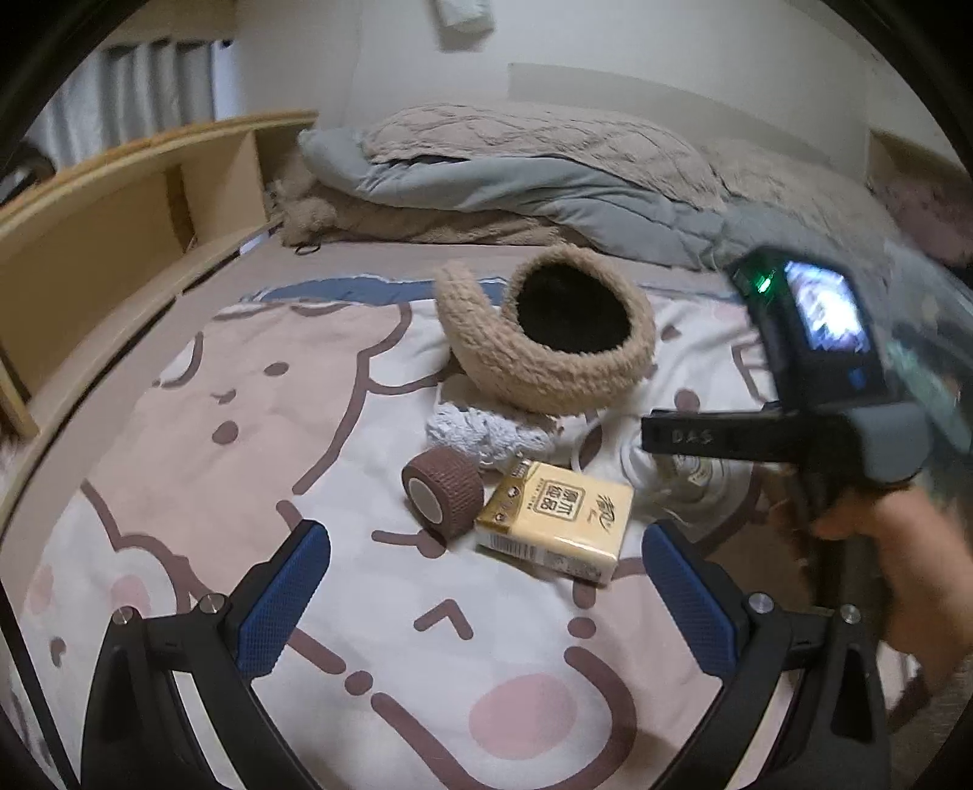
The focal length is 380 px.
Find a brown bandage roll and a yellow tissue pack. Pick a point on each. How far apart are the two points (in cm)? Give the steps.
Brown bandage roll: at (443, 500), depth: about 18.4 cm
Yellow tissue pack: at (557, 523), depth: about 17.5 cm
Difference in the image plane: about 5.7 cm
Depth difference = 18.4 - 17.5 = 0.9 cm
Straight-line distance = sqrt(difference in the image plane^2 + depth difference^2) = sqrt(5.7^2 + 0.9^2) = 5.8 cm
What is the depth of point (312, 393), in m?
0.287
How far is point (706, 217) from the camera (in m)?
0.503
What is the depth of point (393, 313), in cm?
34.3
